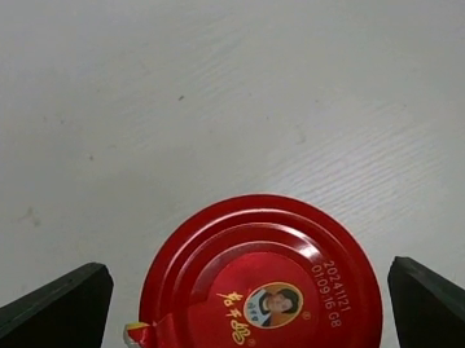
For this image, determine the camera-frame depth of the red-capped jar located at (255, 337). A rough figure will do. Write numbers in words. thirteen centimetres
